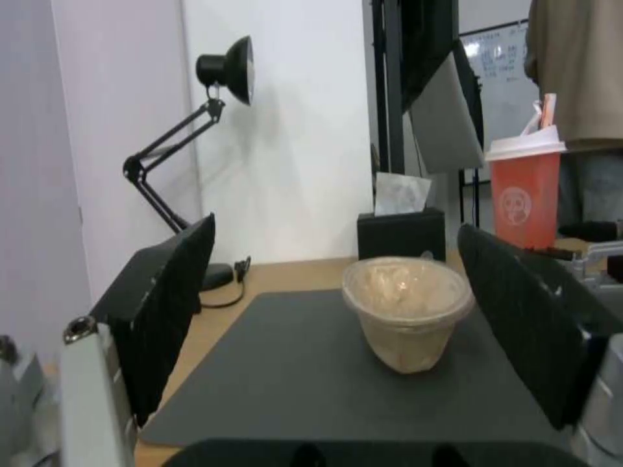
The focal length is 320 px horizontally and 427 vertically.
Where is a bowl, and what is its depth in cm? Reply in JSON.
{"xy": [409, 302], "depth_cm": 44.6}
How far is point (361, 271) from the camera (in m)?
0.461
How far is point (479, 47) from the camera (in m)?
2.698
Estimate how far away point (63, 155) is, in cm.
96.9
